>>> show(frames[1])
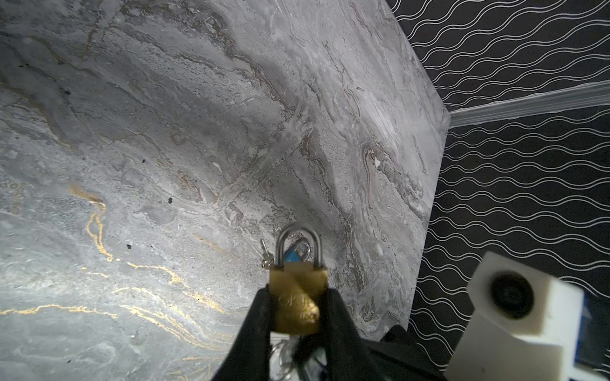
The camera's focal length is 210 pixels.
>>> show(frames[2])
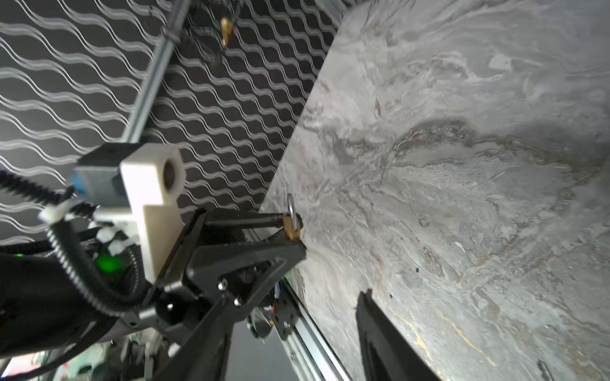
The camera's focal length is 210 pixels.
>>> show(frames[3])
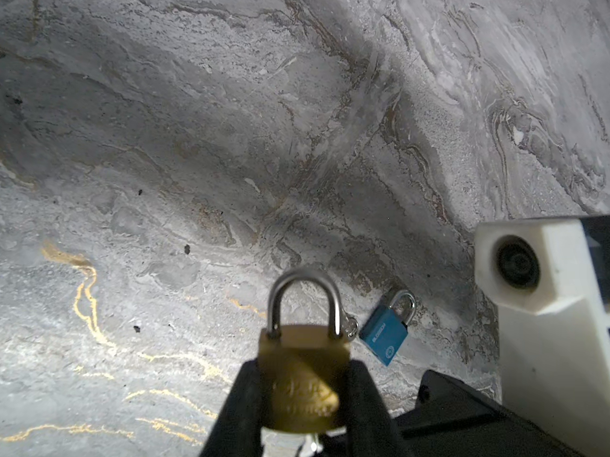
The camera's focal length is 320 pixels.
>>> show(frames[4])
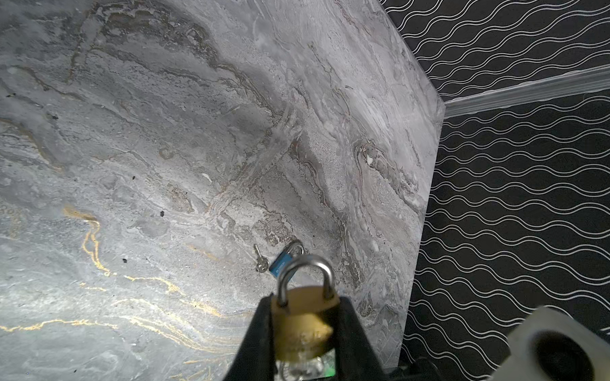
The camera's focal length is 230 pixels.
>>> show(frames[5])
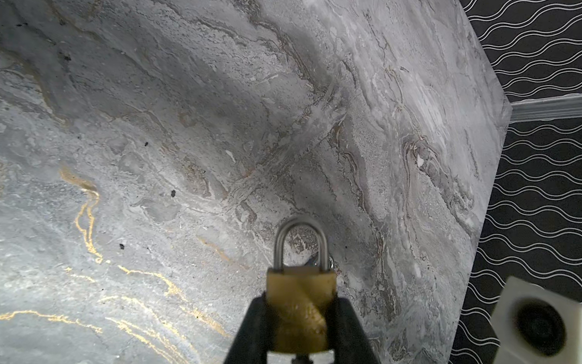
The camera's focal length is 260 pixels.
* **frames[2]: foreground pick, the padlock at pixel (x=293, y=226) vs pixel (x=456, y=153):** the padlock at pixel (x=293, y=226)
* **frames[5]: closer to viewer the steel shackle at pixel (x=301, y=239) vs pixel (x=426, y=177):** the steel shackle at pixel (x=301, y=239)
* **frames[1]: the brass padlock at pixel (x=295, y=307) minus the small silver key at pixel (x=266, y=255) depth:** -22.4 centimetres
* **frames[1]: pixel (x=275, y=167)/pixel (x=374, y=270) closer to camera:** pixel (x=275, y=167)
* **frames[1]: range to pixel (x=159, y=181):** 22.7 centimetres
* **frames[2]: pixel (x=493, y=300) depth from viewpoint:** 23.4 centimetres
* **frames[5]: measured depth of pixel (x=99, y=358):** 22.4 centimetres
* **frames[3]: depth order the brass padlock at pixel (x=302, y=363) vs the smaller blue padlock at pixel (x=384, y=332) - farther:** the smaller blue padlock
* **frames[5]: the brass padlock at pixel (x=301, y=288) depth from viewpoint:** 8.9 centimetres
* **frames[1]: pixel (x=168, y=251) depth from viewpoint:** 23.3 centimetres
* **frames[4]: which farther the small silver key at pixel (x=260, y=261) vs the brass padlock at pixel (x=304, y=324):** the small silver key
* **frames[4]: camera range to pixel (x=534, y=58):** 52.4 centimetres
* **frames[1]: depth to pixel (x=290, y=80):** 32.2 centimetres
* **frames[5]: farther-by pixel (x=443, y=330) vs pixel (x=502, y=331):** 38.2 centimetres
